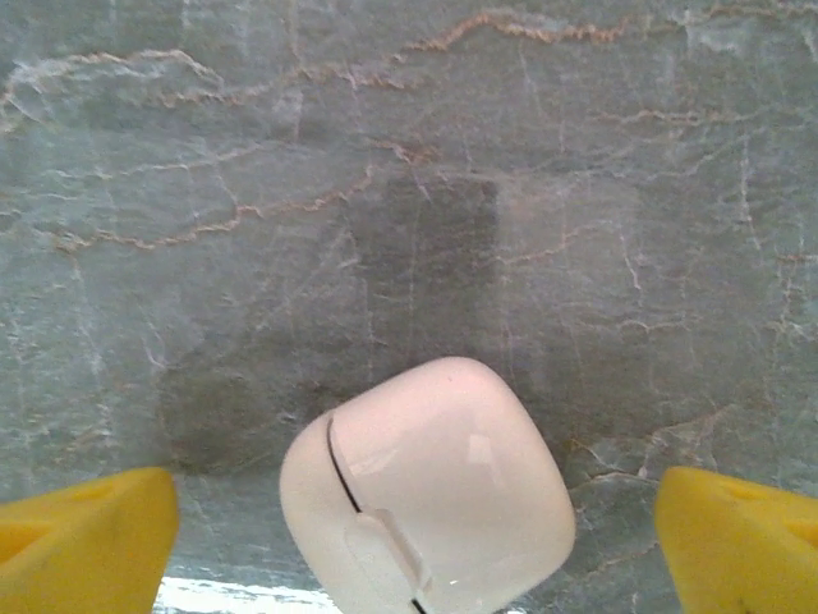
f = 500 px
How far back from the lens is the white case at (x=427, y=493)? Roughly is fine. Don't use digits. eight centimetres
